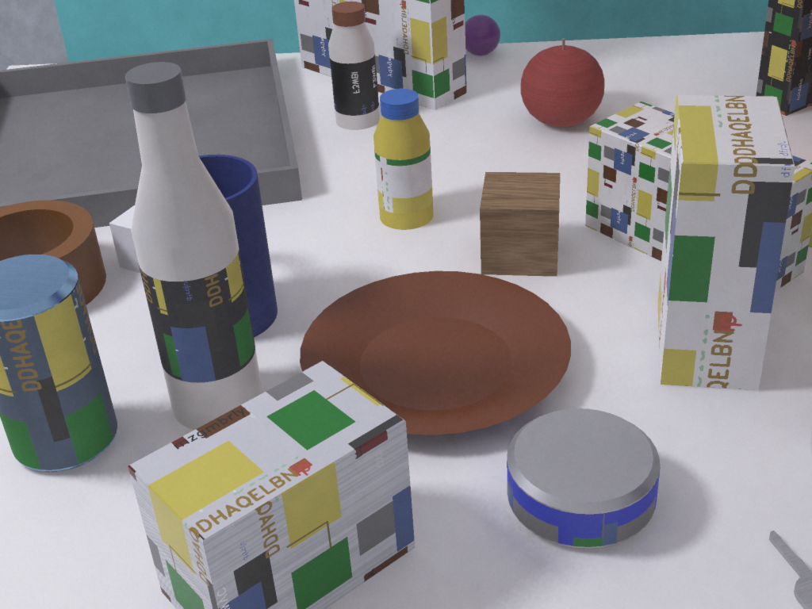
The 3D distance between the can at (50, 367) and the bottle at (353, 68) comes to 48.6 centimetres.
Measured in 3D, the distance from the block at (519, 224) to the surface at (426, 157) is 10.9 centimetres.
The distance from the camera to the plate at (443, 348) is 75.7 centimetres.
Relative to the camera, the bottle at (353, 68) sits at a depth of 102.0 centimetres.
Measured from the camera, the can at (50, 367) is 63.7 centimetres away.
